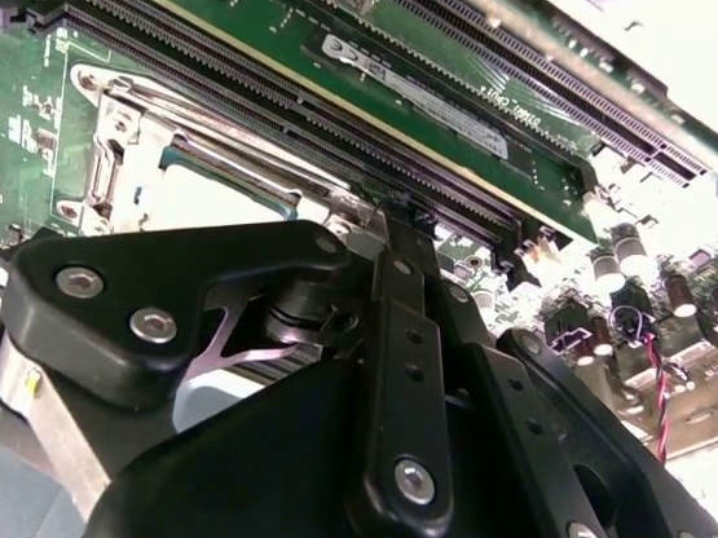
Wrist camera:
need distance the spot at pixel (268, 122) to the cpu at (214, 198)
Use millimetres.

31 mm

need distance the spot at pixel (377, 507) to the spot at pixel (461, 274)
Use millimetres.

122 mm

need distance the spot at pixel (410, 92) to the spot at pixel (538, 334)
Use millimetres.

112 mm

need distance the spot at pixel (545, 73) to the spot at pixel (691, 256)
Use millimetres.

83 mm

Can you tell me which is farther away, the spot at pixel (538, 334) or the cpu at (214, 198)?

the spot at pixel (538, 334)

